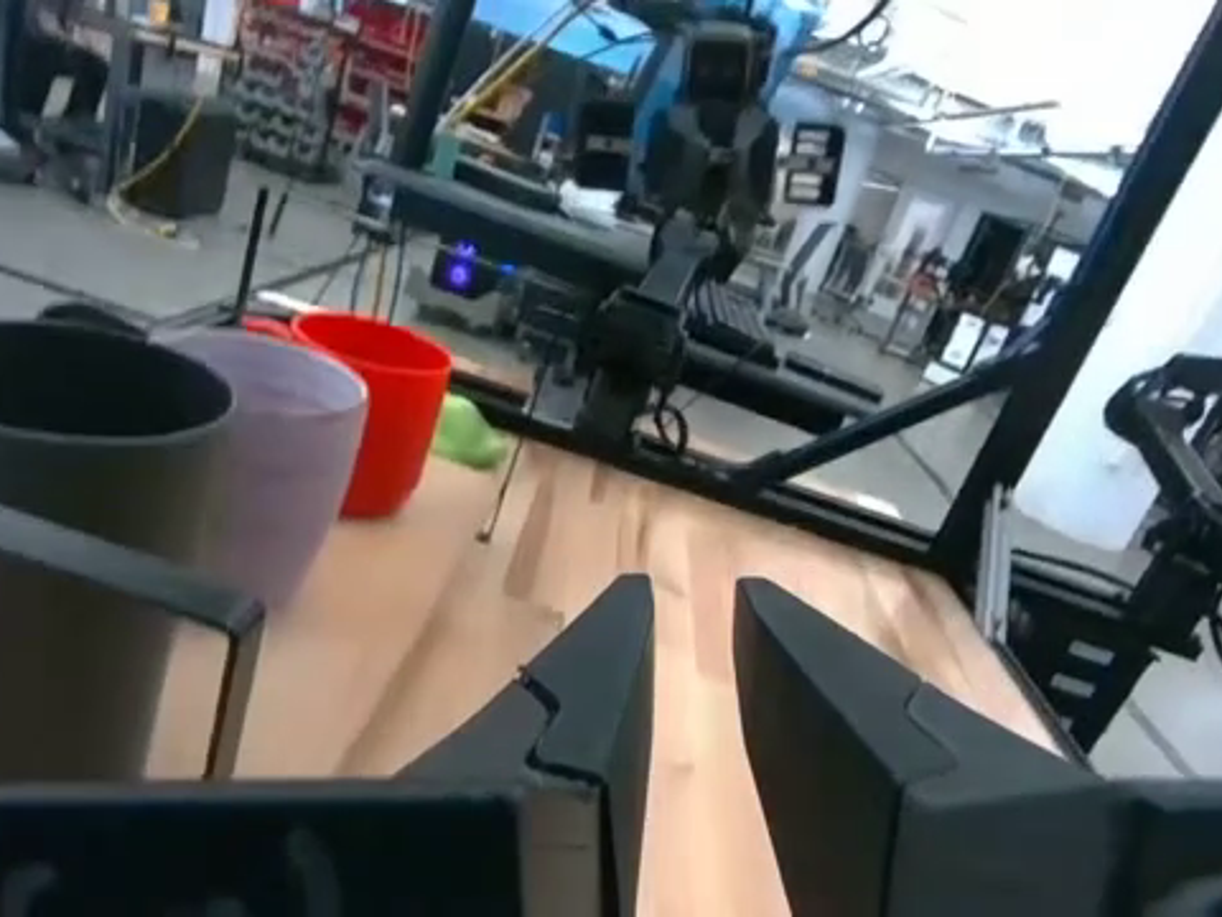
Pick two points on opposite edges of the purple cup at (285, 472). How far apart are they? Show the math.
Physical size: about 10.4 cm
Endpoints: (258, 338), (306, 575)
Apparent size = sqrt((306 - 258)^2 + (575 - 338)^2) = 242 px
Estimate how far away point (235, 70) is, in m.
3.857
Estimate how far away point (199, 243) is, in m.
3.595
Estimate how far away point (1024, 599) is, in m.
0.806
